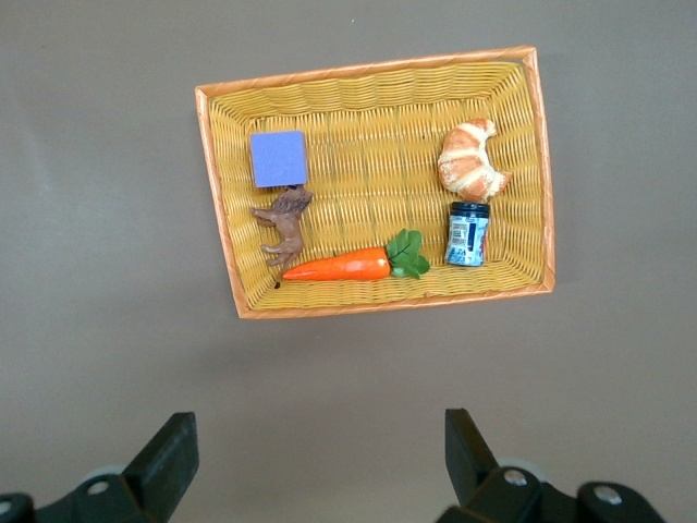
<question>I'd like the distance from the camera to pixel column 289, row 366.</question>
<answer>23.3 in</answer>
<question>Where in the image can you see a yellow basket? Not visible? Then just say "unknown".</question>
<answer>column 223, row 196</answer>
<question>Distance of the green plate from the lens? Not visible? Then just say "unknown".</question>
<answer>unknown</answer>
